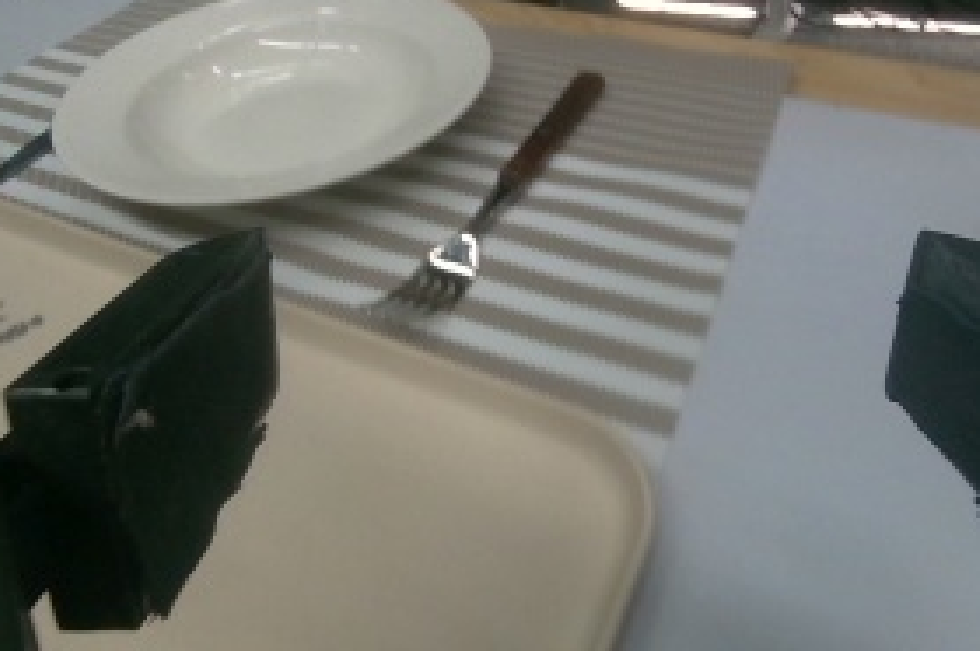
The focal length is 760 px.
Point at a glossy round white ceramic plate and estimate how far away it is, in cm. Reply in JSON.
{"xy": [292, 82], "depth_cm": 42.7}
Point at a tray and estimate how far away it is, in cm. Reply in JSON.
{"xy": [439, 519], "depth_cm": 22.8}
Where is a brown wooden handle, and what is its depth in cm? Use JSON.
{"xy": [575, 99], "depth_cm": 38.9}
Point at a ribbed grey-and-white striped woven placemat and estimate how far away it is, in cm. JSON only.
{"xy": [582, 316], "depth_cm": 28.8}
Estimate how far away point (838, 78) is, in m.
0.443
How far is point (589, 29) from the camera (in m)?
0.512
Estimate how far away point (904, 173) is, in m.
0.341
